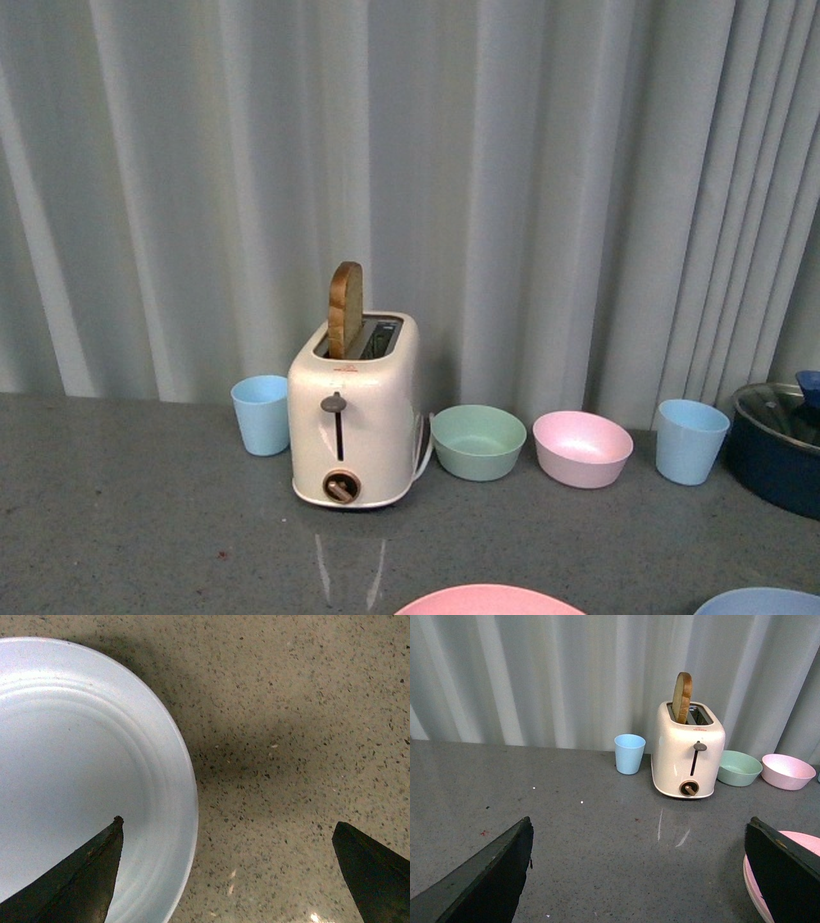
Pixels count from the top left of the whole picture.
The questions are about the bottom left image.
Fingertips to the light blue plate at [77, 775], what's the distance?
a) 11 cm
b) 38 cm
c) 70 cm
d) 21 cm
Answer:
a
